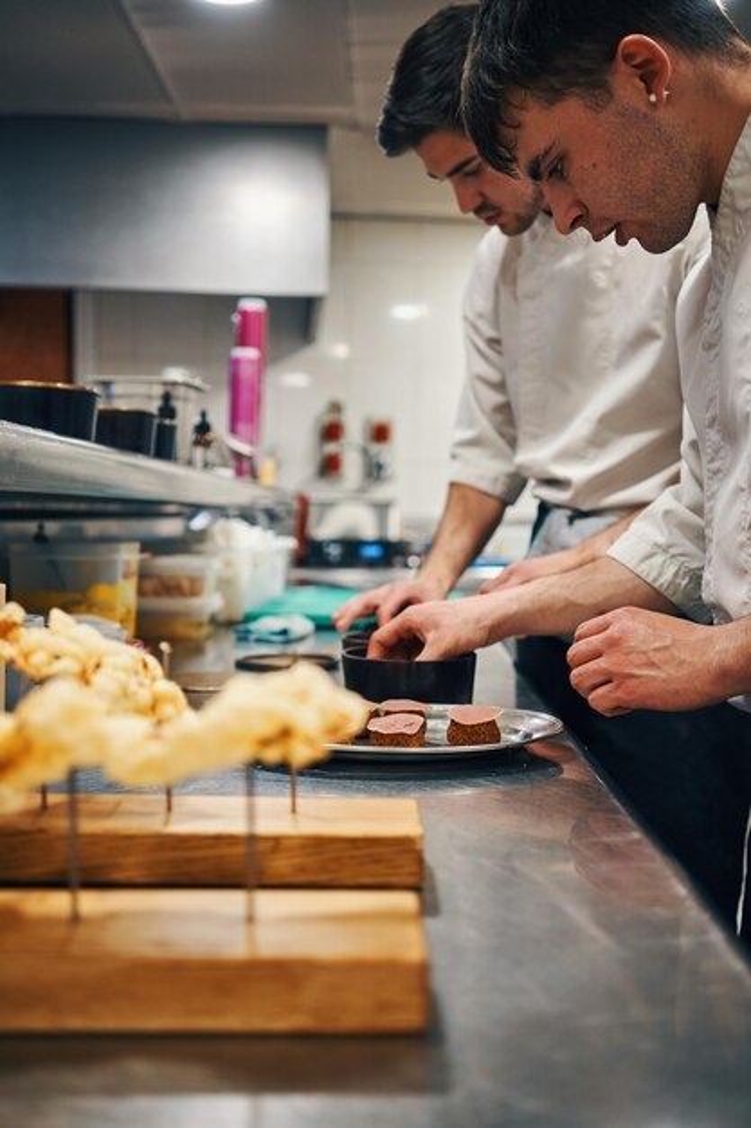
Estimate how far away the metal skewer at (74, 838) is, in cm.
65.0
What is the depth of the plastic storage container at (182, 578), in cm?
226.6
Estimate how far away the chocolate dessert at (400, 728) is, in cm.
113.5
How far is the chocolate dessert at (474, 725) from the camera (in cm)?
115.2
